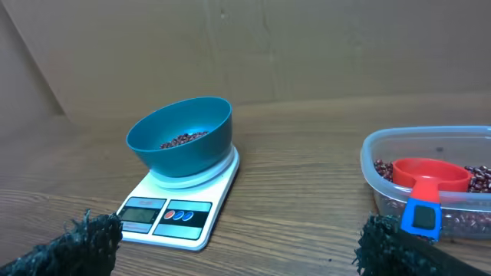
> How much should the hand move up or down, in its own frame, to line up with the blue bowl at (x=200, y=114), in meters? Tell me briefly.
Shift 0.083 m down.
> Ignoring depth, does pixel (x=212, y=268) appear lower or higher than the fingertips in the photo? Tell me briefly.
In the photo, pixel (x=212, y=268) appears lower than the fingertips.
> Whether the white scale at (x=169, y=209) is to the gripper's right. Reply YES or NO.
NO.
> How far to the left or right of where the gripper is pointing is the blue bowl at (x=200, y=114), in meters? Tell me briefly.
Just about 0.082 m left.
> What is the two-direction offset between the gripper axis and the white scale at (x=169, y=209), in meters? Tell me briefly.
It's 0.103 m left and 0.163 m down.
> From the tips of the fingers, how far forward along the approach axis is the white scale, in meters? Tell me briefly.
Around 0.199 m to go.
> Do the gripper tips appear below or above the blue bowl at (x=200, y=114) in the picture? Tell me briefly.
The gripper tips appear below the blue bowl at (x=200, y=114) in the picture.
